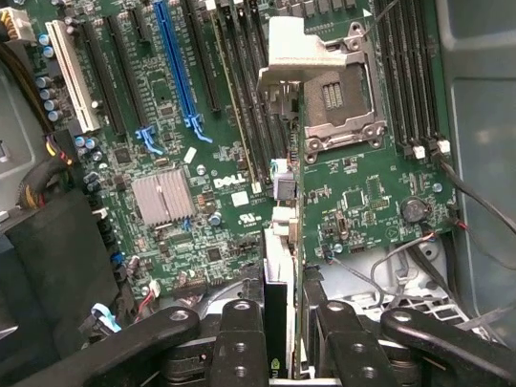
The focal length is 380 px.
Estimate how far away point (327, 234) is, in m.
0.335
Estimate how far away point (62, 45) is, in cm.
28.4
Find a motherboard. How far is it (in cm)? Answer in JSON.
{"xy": [149, 39], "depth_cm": 29.4}
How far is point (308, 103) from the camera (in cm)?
30.6
